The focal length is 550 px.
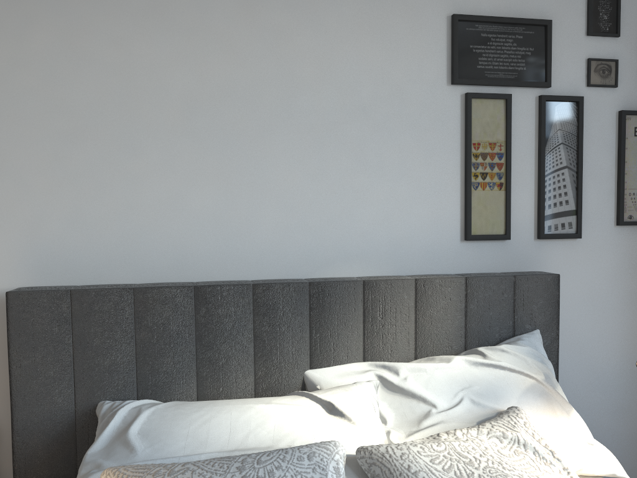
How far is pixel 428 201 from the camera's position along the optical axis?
1883mm

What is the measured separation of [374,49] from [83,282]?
1189mm

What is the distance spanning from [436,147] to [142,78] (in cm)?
98

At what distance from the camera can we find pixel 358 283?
168 centimetres

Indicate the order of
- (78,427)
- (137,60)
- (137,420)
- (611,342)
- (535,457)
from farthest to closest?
(611,342) > (137,60) > (78,427) > (137,420) > (535,457)

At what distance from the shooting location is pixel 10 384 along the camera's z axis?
1.52m

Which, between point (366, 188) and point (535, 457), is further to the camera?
point (366, 188)

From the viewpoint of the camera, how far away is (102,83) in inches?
65.9

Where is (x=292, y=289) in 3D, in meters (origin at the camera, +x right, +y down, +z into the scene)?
(-0.08, 0.12, 1.64)

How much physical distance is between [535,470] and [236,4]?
155 centimetres

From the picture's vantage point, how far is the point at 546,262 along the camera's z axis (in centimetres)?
198

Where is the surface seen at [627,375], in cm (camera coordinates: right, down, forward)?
(115, 47, 206)

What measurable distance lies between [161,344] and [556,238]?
54.5 inches

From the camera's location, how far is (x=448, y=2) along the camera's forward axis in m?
1.86

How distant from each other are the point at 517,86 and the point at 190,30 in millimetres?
1115

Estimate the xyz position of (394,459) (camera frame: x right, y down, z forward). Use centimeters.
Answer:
(16, 45, 118)

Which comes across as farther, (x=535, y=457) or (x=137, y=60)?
(x=137, y=60)

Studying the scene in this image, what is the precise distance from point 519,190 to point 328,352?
0.90 metres

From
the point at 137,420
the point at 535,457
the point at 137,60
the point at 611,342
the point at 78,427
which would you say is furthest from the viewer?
the point at 611,342

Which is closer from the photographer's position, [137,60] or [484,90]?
[137,60]

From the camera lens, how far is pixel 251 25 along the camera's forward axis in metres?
1.75

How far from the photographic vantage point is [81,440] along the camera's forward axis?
5.11ft

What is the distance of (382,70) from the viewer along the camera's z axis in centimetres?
183
